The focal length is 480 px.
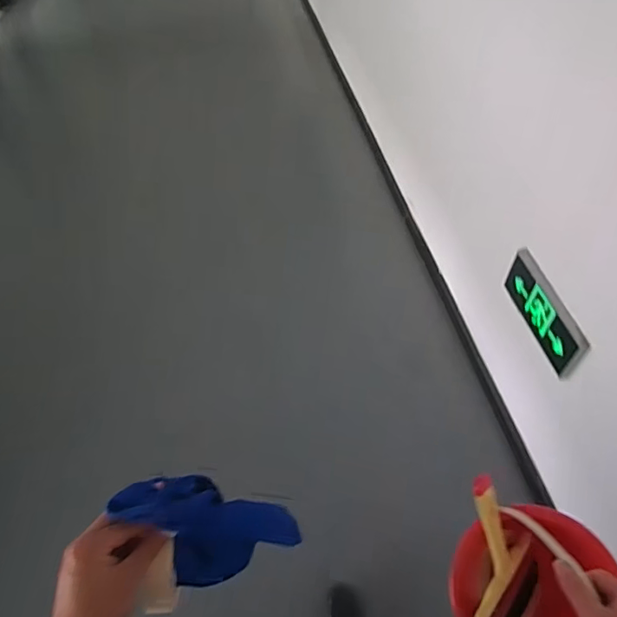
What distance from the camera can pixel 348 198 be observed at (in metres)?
2.379

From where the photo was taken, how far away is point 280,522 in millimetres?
493

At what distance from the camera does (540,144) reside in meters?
1.850

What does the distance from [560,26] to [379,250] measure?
1.107 m

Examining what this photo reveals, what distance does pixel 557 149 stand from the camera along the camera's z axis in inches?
70.87

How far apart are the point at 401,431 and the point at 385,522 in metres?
0.398

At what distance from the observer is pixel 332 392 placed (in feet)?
7.753

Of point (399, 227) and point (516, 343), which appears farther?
point (399, 227)

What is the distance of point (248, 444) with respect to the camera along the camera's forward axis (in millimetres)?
2399

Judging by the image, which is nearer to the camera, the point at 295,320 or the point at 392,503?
the point at 392,503

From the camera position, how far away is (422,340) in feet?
7.228

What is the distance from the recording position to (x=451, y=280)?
2.140 meters

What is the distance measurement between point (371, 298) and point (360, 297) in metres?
0.056

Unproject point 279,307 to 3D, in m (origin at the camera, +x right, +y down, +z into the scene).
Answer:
(-0.145, -0.006, 2.404)

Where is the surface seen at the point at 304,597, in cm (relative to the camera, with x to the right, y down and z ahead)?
(-1.7, 126.4, 210.5)

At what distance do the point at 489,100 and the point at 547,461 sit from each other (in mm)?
1459

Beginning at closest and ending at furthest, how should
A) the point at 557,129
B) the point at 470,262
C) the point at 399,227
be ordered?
the point at 557,129 < the point at 470,262 < the point at 399,227

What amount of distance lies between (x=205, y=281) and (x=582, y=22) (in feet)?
5.851

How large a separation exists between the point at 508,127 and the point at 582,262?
651 mm

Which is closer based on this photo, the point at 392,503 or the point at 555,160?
the point at 555,160

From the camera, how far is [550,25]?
69.79 inches

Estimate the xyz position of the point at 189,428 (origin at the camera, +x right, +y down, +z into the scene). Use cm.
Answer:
(-58.9, 59.3, 237.9)

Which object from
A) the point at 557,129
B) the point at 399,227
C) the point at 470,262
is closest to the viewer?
the point at 557,129
